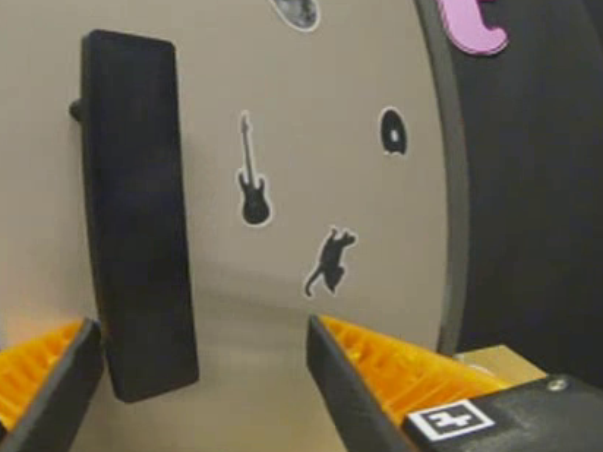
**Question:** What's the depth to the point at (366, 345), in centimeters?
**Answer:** approx. 13.9 centimeters

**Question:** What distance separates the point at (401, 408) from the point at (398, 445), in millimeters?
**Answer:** approx. 18 millimeters

